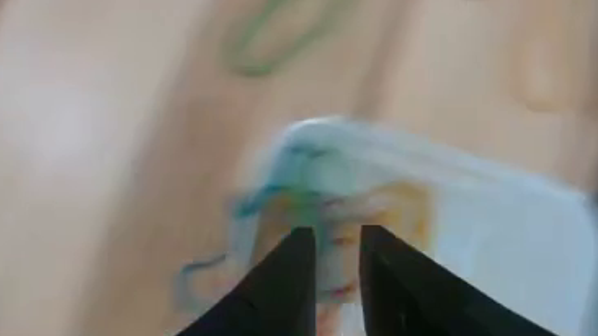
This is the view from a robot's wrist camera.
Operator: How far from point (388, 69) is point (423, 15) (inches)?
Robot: About 1.4 inches.
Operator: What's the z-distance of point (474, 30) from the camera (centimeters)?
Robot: About 28.7 centimeters.
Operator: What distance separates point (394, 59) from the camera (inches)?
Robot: About 11.0 inches.
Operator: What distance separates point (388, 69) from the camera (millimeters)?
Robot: About 279 millimeters.
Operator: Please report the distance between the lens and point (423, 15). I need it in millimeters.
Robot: About 284 millimeters.
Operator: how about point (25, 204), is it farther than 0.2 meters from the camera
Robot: Yes.
